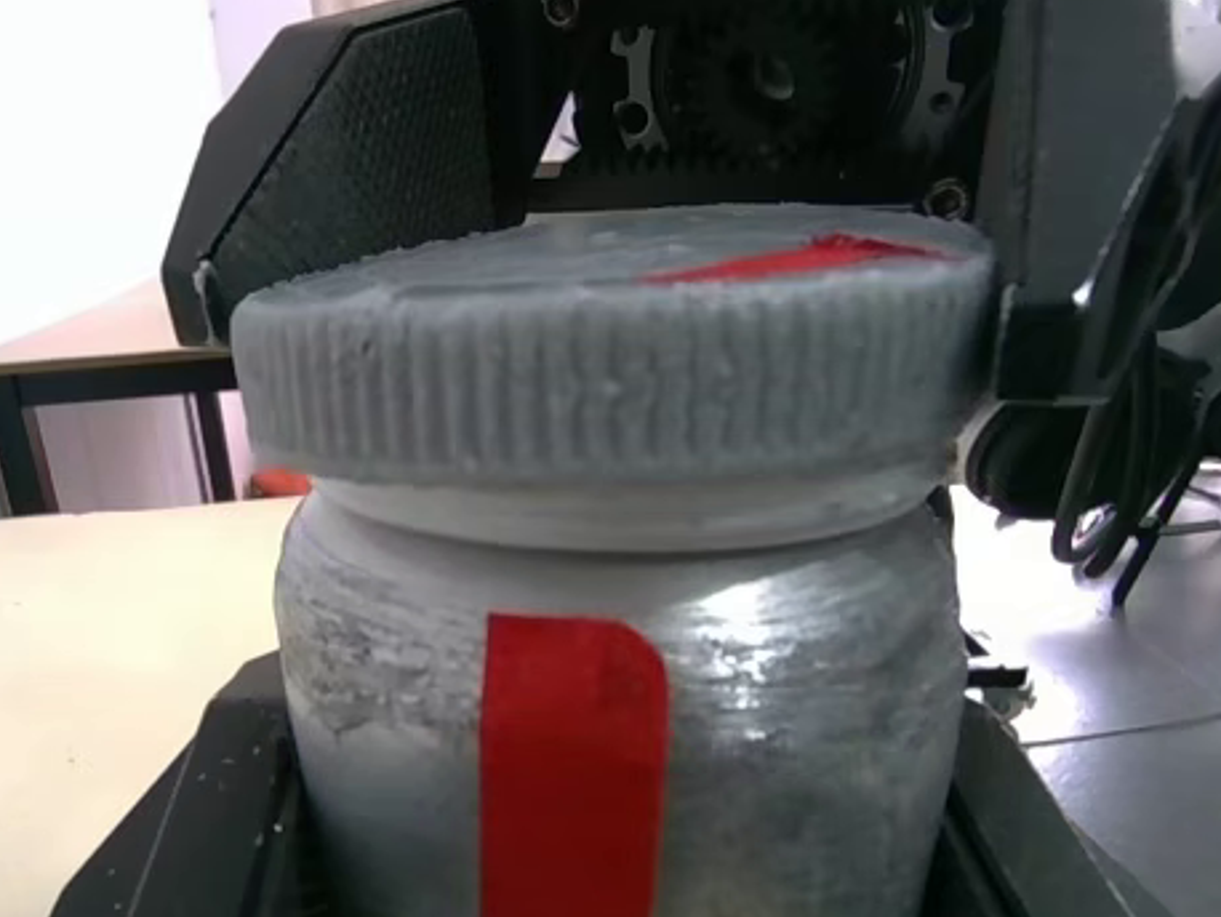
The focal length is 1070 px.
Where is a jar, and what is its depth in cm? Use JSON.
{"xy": [619, 846], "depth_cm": 6.0}
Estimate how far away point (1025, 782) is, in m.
0.071
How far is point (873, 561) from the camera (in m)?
0.061
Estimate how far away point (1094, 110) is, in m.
0.064
